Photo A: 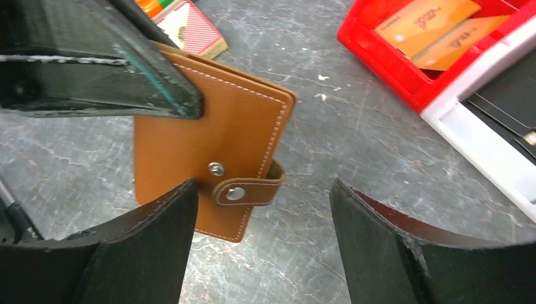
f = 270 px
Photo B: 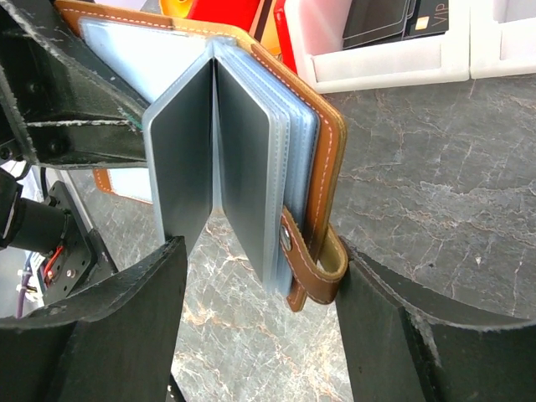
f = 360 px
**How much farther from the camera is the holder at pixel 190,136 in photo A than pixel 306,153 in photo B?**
0.025 m

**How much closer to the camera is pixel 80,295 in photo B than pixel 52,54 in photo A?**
0.026 m

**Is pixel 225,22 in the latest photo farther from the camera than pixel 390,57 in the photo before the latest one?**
Yes

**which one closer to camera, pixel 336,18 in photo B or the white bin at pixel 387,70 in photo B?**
The white bin at pixel 387,70 in photo B

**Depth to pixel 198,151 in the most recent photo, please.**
0.147 m

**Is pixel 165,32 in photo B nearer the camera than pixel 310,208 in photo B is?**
No

